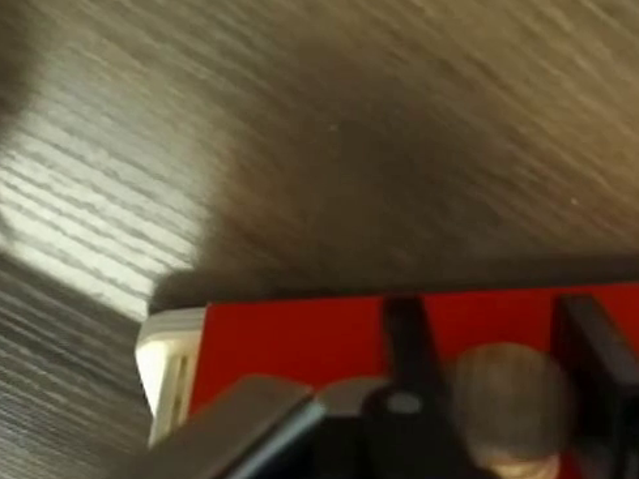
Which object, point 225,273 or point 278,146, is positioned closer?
point 278,146

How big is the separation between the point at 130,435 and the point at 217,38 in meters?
0.121

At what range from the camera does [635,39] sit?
175mm

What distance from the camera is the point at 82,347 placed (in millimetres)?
235

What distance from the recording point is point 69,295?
225 mm

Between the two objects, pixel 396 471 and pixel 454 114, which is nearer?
pixel 396 471

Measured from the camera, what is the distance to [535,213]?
0.658 ft

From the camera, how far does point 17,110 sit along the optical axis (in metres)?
0.194

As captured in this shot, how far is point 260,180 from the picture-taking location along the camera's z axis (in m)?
0.201

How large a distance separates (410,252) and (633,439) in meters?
0.077

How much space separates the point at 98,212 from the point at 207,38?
5.0 centimetres

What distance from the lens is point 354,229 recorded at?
207 millimetres

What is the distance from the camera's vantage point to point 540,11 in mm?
173

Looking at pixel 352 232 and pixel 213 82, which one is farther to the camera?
pixel 352 232

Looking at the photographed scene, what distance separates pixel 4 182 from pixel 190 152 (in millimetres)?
42

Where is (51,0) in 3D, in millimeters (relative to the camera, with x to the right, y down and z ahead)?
(-49, -44, 178)

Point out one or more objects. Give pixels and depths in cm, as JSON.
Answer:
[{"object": "round wooden knob", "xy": [511, 401], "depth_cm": 16.8}]

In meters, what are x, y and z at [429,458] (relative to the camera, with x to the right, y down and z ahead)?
(0.013, 0.026, 0.111)
